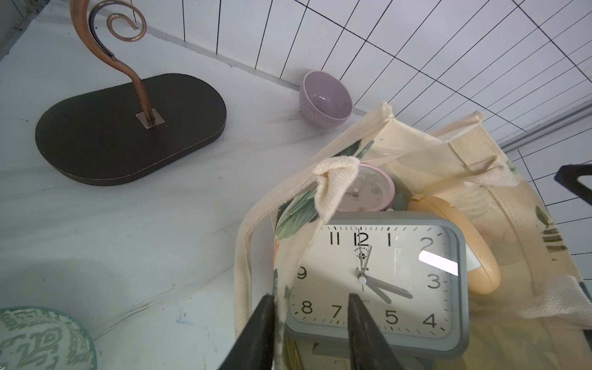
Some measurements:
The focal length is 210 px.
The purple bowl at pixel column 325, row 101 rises 6.3 centimetres from the counter.
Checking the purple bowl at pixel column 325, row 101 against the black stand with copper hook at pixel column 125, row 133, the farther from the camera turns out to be the purple bowl.
